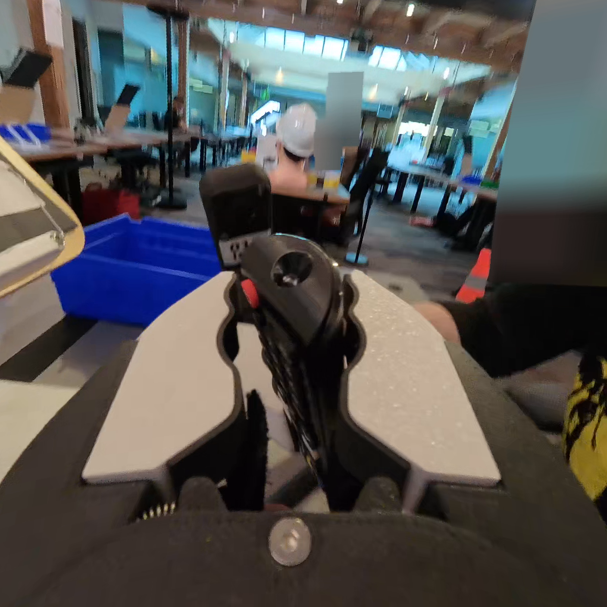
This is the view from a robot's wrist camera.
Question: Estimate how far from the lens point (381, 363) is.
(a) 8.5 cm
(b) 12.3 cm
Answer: a

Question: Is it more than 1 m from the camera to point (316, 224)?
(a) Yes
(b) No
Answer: a

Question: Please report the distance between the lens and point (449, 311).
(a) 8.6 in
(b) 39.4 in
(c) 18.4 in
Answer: c

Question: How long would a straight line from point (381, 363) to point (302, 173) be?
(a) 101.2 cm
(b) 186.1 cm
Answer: b

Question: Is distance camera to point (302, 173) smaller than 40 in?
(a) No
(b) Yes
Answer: a

